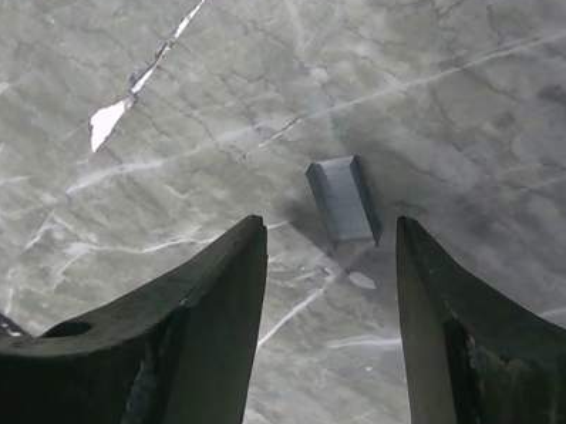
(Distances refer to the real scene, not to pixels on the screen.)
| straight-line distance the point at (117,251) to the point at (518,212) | 12.9 centimetres |
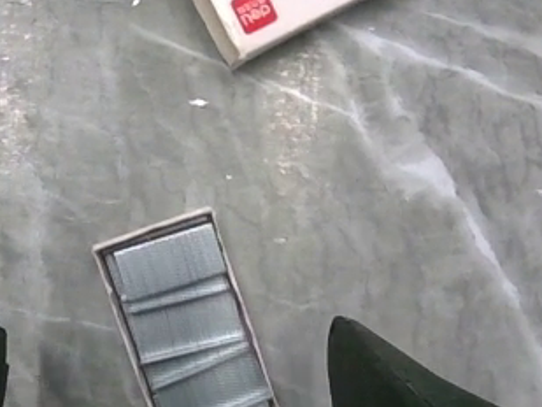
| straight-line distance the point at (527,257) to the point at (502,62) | 4.9 centimetres |
